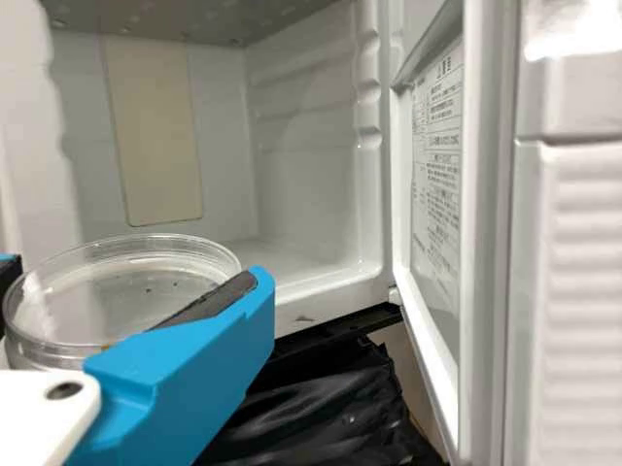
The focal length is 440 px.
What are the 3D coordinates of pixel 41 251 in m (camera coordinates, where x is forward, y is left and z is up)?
(0.275, 0.168, -0.012)

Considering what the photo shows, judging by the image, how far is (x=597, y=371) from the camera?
0.377 ft

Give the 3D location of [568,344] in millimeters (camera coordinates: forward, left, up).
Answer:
(116, -68, -29)

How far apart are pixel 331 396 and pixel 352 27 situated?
0.354 metres

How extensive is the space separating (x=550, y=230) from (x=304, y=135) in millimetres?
437

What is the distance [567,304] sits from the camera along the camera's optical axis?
4.49 inches

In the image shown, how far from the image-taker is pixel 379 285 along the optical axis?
455mm

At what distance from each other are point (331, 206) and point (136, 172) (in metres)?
0.256

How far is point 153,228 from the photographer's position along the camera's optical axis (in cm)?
57.7

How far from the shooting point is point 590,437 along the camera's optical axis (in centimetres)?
11.8

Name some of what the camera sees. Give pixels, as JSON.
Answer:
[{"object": "dish", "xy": [117, 291]}]

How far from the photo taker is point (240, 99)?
619 millimetres

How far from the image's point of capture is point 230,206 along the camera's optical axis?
63.2 centimetres

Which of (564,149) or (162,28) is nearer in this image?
(564,149)

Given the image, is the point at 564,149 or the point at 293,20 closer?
the point at 564,149

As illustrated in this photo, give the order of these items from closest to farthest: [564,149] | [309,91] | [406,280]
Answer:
[564,149]
[406,280]
[309,91]

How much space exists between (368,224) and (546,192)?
0.342m

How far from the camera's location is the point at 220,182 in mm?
619
